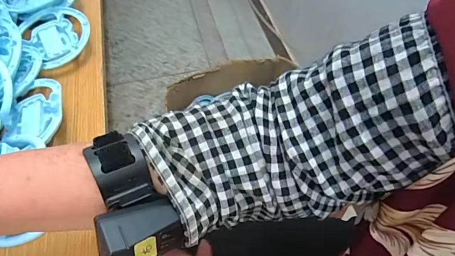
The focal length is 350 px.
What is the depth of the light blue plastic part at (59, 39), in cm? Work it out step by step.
Edges: (31, 45), (84, 14)
Physical size ≈ 8.2 cm
Size in the image = √((84 - 31)² + (45 - 14)²) = 61 px
Depth = focal length × physical size / size in the image = 350 × 8.2 / 61 = 47.0 cm
